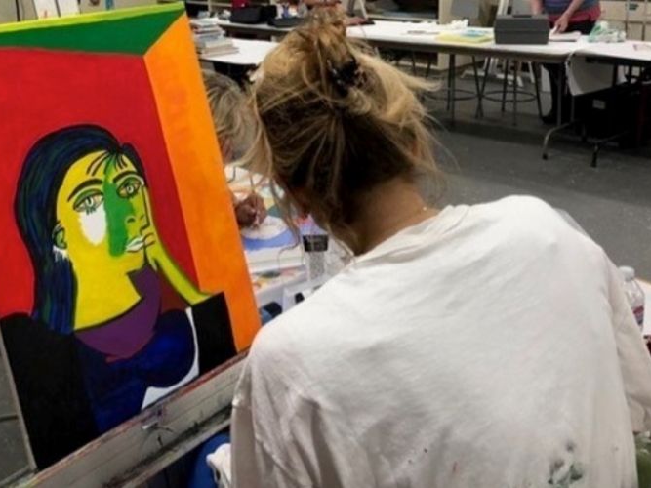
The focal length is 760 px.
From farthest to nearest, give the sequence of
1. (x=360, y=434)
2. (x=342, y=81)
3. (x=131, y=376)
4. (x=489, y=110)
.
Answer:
(x=489, y=110) > (x=131, y=376) > (x=342, y=81) > (x=360, y=434)

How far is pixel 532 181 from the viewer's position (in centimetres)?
414

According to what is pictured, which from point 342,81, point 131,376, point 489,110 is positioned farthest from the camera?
point 489,110

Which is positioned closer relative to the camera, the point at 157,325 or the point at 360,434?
the point at 360,434

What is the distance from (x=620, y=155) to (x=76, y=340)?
13.5 feet

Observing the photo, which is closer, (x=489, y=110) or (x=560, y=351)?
(x=560, y=351)

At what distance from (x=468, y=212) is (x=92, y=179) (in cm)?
50

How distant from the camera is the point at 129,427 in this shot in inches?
40.2

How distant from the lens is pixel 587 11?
16.2ft

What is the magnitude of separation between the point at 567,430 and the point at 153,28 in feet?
2.57

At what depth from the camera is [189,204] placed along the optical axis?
3.71 ft

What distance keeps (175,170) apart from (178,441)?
0.39 m

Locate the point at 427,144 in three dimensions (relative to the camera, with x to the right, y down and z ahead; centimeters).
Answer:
(13, -13, 97)

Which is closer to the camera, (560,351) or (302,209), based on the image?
(560,351)

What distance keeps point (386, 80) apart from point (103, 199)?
1.35 ft

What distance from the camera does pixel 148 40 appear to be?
3.60ft

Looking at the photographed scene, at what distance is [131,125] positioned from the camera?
3.50 ft

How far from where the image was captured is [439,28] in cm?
513

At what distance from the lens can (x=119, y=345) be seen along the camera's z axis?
40.8 inches

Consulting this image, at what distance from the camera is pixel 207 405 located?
1112mm

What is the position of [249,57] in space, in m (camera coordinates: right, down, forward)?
(-0.42, -1.02, 4.15)

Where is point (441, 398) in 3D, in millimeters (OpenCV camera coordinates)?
(114, 152, 749)

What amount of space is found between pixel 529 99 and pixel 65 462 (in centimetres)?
553
